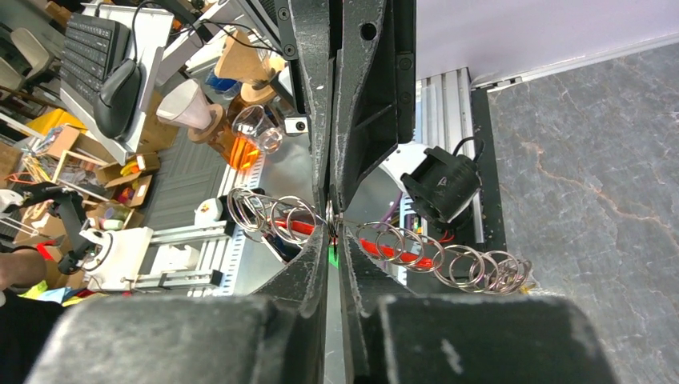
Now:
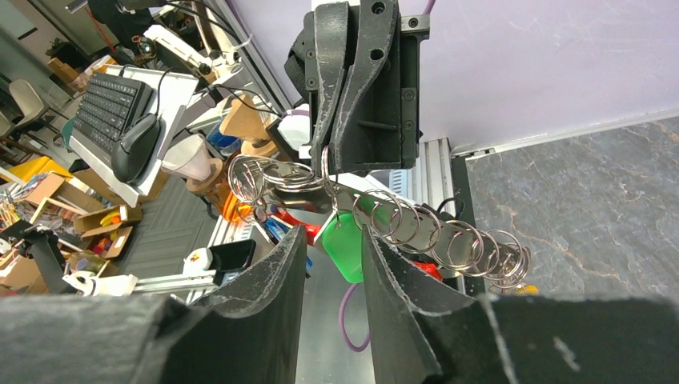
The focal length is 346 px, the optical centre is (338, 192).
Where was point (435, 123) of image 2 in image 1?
[452, 52]
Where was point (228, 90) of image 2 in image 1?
[217, 25]
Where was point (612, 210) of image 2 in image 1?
[658, 144]
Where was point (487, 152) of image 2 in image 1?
[512, 81]
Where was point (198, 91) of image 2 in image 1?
[180, 29]
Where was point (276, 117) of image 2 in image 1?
[274, 54]
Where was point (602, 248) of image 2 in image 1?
[642, 188]
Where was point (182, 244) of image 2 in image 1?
[201, 190]
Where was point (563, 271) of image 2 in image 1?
[594, 215]
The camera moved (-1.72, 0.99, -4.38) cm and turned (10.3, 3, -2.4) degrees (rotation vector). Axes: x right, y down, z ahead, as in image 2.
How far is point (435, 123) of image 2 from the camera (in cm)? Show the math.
Same point in image 1: (452, 52)
Lens distortion: small
Corrected for the turn = (452, 52) rotated by (-10.3, -3, 2.4) degrees = (431, 126)
Disparity in x = 431 − 435 = -4 px, too small to triangulate
Depth by eye ≈ 72.9 cm
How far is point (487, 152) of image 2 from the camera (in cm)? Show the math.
Same point in image 1: (512, 81)
Lens distortion: small
Corrected for the turn = (512, 81) rotated by (-10.3, -3, 2.4) degrees = (487, 155)
Disparity in y = 155 − 152 = 3 px, too small to triangulate
Depth by eye ≈ 70.4 cm
